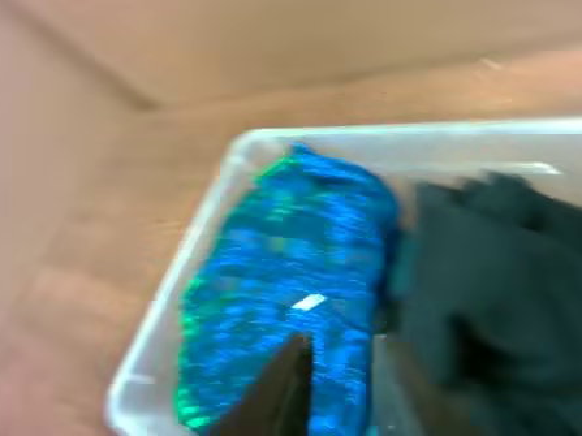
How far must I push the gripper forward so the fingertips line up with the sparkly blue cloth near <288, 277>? Around 0.190 m.
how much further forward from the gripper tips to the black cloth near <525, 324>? Around 0.102 m.
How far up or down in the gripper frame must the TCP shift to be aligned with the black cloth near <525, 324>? Down: 0.080 m.
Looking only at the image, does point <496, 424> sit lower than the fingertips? Yes.
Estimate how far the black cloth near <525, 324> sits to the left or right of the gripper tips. Right: 0.096 m.
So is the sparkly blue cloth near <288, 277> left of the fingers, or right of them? Left.
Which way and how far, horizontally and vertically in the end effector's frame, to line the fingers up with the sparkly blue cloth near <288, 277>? Left: 0.041 m; down: 0.112 m.
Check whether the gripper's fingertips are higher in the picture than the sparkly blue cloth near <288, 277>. No.
